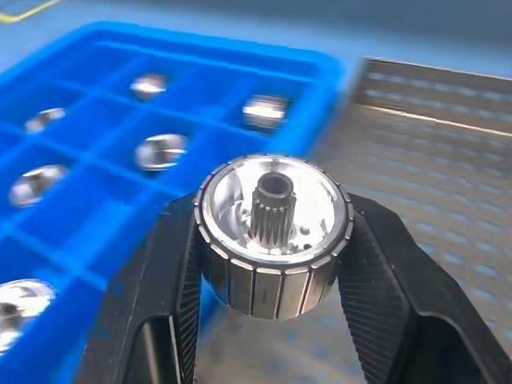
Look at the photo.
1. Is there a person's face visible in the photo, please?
No
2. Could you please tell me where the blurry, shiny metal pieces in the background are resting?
They are in the compartments of a blue divided tray.
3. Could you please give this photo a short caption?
Gripper holding a round metal part
4. Width across the roller at pixel <269, 233>, please. Tell me briefly.
It measures about 31 millimeters.
